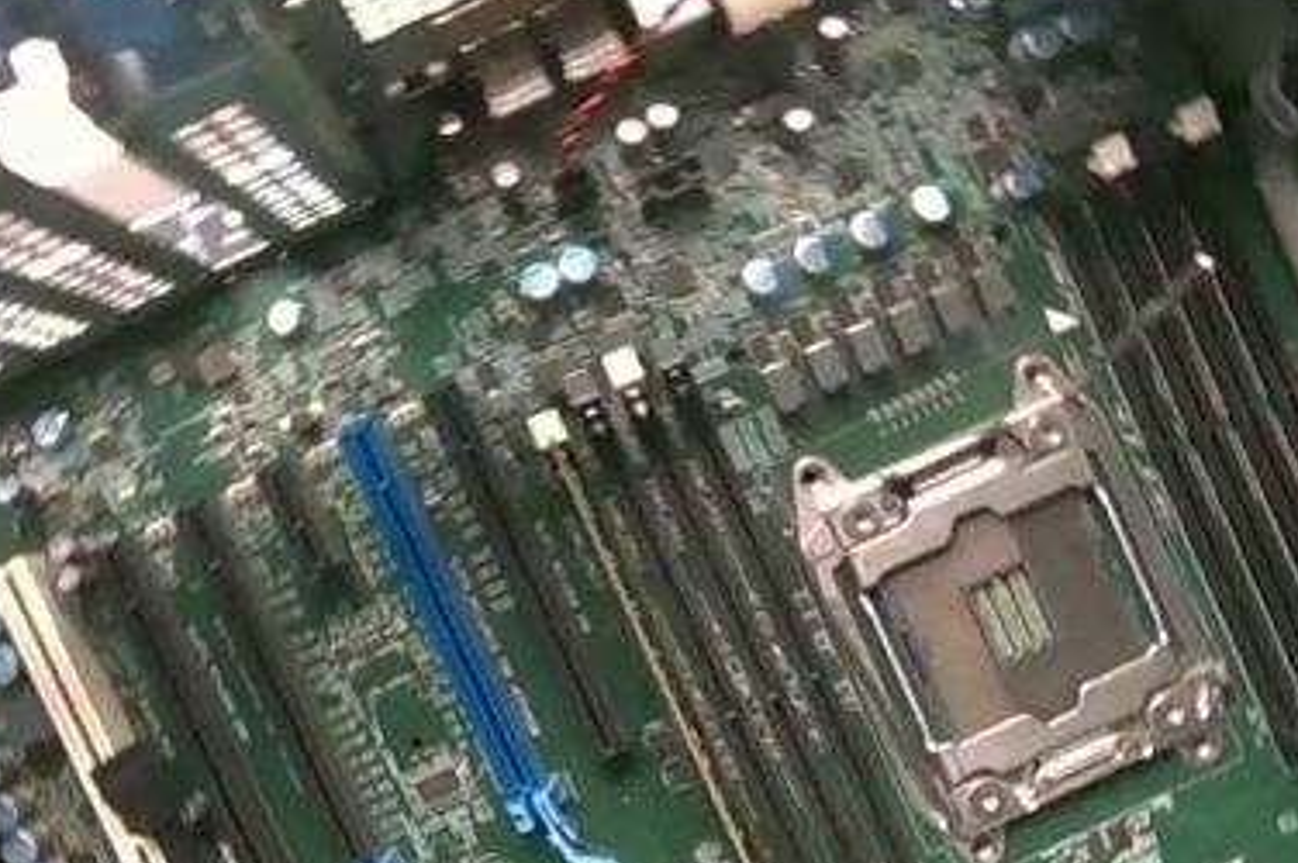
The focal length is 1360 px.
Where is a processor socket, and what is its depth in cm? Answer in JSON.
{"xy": [992, 571], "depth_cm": 31.0}
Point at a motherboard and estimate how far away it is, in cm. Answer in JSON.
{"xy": [816, 471], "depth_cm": 31.2}
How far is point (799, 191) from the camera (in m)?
0.310
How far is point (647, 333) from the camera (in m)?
0.309
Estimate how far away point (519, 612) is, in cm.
31.1
